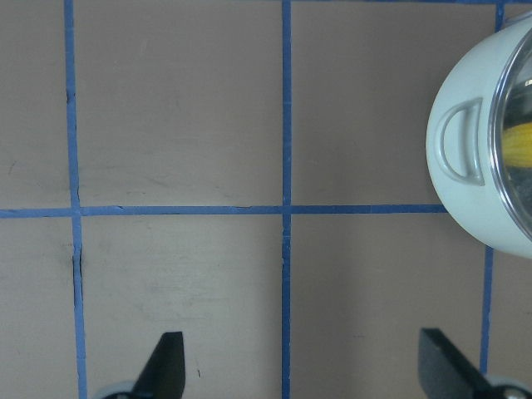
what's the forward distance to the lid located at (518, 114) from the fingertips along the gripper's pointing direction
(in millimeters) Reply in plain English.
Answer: Only counting the approach direction, the lid located at (518, 114) is forward of the fingertip plane by 241 millimeters.
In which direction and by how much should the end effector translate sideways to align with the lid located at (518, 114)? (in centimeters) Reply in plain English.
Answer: The side-to-side move that centers the gripper on the lid located at (518, 114) is 24.1 centimeters right.
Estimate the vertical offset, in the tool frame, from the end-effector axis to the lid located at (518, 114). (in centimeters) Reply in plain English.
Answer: The TCP, moving up or down in gripper coordinates to center on the lid located at (518, 114), needs to go 12.1 centimeters up.
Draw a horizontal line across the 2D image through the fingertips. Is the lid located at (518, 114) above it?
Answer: Yes.
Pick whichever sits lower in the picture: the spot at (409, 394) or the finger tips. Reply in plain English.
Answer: In the picture, the spot at (409, 394) appears lower than the finger tips.
